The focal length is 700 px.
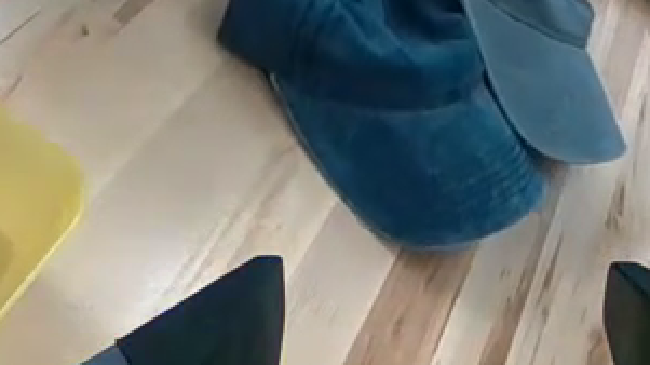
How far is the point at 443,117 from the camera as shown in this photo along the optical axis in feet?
1.22

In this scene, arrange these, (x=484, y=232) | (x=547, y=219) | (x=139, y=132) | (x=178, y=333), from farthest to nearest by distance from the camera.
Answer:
(x=547, y=219) → (x=484, y=232) → (x=139, y=132) → (x=178, y=333)

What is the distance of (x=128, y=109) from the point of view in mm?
330

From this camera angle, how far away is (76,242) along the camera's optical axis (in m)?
0.30

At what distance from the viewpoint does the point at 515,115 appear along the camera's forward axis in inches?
15.79

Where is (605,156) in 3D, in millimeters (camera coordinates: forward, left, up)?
(426, -177, 16)

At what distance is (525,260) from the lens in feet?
1.40

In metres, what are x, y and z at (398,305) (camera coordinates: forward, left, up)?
(0.364, -0.039, -0.064)

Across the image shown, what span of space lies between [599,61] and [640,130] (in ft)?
0.22

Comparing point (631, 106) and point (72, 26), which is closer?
point (72, 26)

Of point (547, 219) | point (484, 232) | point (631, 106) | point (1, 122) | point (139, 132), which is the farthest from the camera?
point (631, 106)

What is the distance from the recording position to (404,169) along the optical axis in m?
0.36

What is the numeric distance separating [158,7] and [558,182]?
0.927ft

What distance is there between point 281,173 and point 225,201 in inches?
1.40

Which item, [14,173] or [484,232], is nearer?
[14,173]

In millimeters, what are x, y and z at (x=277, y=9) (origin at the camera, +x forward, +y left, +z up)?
(341, 22, 83)

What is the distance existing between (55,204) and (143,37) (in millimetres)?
114

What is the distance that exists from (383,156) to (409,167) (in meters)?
0.01

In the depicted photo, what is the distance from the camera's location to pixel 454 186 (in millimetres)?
368

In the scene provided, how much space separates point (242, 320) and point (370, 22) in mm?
291

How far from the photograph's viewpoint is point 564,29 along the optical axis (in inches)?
16.36

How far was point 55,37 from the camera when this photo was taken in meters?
0.32

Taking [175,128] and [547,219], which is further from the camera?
[547,219]
